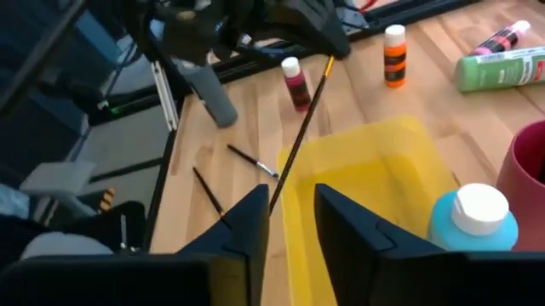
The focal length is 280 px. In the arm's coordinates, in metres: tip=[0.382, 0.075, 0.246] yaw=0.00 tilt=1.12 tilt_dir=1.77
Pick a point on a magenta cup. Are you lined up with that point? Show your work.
Magenta cup: at (519, 184)
Going straight down, the gripper lands: below the image
Error right in the image: about 0.137 m
Error up in the image: about 0.064 m
Image right, in the arm's axes = (cos(yaw), sin(yaw)) = (cos(0.00), sin(0.00)) = (1.000, 0.000)
Image up, in the arm's axes = (-sin(yaw), cos(yaw)) = (0.000, 1.000)
Move = error right * image right + error up * image up = 0.137 * (1.000, 0.000) + 0.064 * (0.000, 1.000) = (0.137, 0.064) m
Target = tip + move = (0.382, 0.075) + (0.137, 0.064) = (0.519, 0.139) m
Distance to move = sqrt(0.137^2 + 0.064^2) = 0.151 m
Lined up (within 0.02 m)? 0.151 >= 0.02, so no
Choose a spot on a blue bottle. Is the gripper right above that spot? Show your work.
Blue bottle: at (473, 225)
Going straight down, the gripper lands: below the image
Error right in the image: about 0.082 m
Error up in the image: about 0.019 m
Image right, in the arm's axes = (cos(yaw), sin(yaw)) = (cos(0.00), sin(0.00)) = (1.000, 0.000)
Image up, in the arm's axes = (-sin(yaw), cos(yaw)) = (0.000, 1.000)
Move = error right * image right + error up * image up = 0.082 * (1.000, 0.000) + 0.019 * (0.000, 1.000) = (0.082, 0.019) m
Target = tip + move = (0.382, 0.075) + (0.082, 0.019) = (0.464, 0.094) m
Distance to move = sqrt(0.082^2 + 0.019^2) = 0.084 m
Lined up (within 0.02 m)? 0.084 >= 0.02, so no
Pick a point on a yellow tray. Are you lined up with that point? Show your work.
Yellow tray: at (377, 161)
Going straight down, the gripper lands: below the image
Error right in the image: about 0.050 m
Error up in the image: about 0.194 m
Image right, in the arm's axes = (cos(yaw), sin(yaw)) = (cos(0.00), sin(0.00)) = (1.000, 0.000)
Image up, in the arm's axes = (-sin(yaw), cos(yaw)) = (0.000, 1.000)
Move = error right * image right + error up * image up = 0.050 * (1.000, 0.000) + 0.194 * (0.000, 1.000) = (0.050, 0.194) m
Target = tip + move = (0.382, 0.075) + (0.050, 0.194) = (0.432, 0.269) m
Distance to move = sqrt(0.050^2 + 0.194^2) = 0.200 m
Lined up (within 0.02 m)? 0.200 >= 0.02, so no
